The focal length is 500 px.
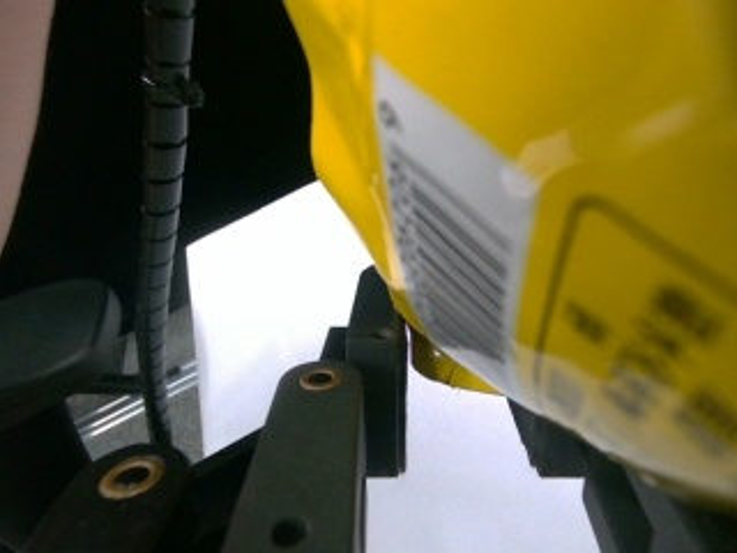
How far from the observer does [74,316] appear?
11.11 inches

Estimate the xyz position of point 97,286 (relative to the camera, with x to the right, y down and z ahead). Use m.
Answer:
(-0.153, 0.006, 0.299)

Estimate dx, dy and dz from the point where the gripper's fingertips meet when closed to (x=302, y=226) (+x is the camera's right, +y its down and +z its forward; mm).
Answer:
(-67, -43, 270)

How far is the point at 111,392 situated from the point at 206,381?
116.1 centimetres

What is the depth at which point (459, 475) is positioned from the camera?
21.3 cm

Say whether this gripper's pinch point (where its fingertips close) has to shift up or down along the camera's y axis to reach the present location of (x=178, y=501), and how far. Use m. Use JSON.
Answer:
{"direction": "down", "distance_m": 0.019}

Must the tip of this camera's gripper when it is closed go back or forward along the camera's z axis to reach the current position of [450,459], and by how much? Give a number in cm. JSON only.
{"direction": "forward", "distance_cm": 10.8}

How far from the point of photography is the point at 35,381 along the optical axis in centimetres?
25.4

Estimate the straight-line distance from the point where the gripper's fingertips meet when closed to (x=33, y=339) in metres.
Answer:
0.25

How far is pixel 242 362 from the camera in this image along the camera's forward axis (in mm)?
311

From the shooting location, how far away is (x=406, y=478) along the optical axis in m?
0.22

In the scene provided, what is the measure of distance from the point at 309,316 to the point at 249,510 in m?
0.26

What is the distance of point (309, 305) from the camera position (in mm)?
323

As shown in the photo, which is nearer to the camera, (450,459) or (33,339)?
(450,459)

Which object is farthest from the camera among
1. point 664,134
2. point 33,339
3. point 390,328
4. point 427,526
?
point 33,339

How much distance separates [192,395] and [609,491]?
1.28 metres

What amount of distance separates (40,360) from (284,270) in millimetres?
147

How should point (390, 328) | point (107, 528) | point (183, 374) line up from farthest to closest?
point (183, 374), point (390, 328), point (107, 528)

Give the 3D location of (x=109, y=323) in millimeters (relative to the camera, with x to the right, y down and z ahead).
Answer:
(-140, 26, 286)

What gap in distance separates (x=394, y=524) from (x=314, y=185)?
0.899 feet

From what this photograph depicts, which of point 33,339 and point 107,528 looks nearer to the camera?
point 107,528

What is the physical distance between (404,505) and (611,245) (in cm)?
20.1

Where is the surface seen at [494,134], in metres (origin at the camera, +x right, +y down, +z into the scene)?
(0.011, -0.013, 0.044)

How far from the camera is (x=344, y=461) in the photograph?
60 millimetres

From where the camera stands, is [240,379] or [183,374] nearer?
[240,379]

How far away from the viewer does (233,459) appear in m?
0.07

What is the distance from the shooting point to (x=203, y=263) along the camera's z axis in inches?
15.60
